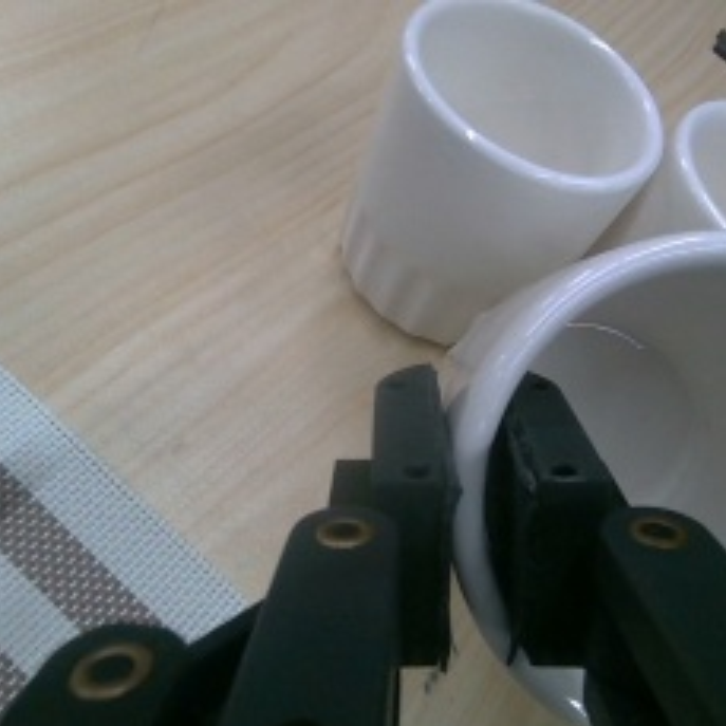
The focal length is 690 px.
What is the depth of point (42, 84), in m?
0.196
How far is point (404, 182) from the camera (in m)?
0.154
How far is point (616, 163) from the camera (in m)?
0.159
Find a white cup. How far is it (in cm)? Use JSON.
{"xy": [512, 77], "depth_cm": 17.3}
